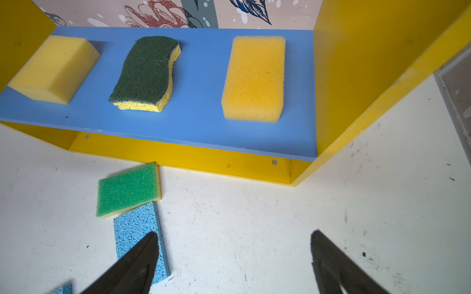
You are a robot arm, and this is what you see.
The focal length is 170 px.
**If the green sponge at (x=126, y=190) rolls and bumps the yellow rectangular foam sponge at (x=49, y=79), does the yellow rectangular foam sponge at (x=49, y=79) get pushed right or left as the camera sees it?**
left

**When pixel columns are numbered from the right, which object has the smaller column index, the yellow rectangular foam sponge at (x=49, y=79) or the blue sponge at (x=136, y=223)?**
the blue sponge

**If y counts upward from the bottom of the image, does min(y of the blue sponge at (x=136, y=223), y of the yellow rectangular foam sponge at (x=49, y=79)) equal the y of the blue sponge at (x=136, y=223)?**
yes

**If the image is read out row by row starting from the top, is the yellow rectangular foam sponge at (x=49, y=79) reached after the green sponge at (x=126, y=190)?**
no

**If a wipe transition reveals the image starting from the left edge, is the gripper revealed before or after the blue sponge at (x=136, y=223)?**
after

